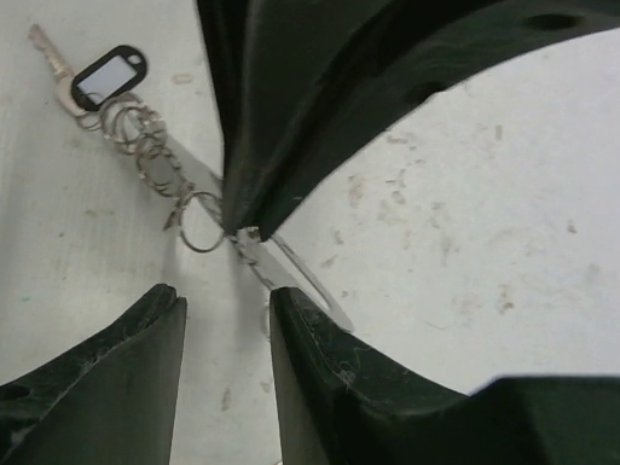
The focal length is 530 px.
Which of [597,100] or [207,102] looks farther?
[597,100]

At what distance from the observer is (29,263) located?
0.228m

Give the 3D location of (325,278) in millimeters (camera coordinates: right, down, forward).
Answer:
(8, 26, 307)

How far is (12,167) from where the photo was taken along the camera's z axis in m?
0.232

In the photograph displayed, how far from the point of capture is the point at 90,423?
61 millimetres

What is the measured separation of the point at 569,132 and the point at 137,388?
1.443 feet

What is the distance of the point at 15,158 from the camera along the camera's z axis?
0.766ft

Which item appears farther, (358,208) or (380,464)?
(358,208)

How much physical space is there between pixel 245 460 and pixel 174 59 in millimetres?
218

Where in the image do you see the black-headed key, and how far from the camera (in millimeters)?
(106, 75), 264 millimeters

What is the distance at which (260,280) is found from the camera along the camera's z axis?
0.286m

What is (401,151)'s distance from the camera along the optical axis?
1.164 ft

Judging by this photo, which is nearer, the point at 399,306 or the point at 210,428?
the point at 210,428

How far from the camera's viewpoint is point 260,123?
0.120 m

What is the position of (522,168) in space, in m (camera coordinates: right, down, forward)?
(0.154, -0.047, 0.409)

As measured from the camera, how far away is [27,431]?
4.2 centimetres

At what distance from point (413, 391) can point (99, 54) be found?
0.833 feet

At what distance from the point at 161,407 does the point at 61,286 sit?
146 mm
